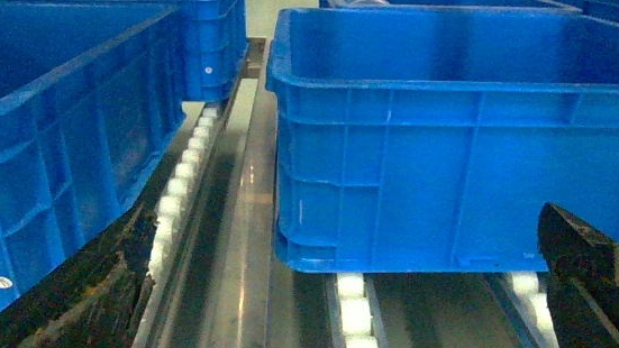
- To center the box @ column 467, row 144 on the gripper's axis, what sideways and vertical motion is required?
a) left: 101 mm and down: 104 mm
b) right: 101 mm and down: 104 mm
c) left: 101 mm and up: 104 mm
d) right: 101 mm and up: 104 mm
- b) right: 101 mm and down: 104 mm
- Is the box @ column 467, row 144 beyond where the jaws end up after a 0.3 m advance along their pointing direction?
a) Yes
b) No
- b) No
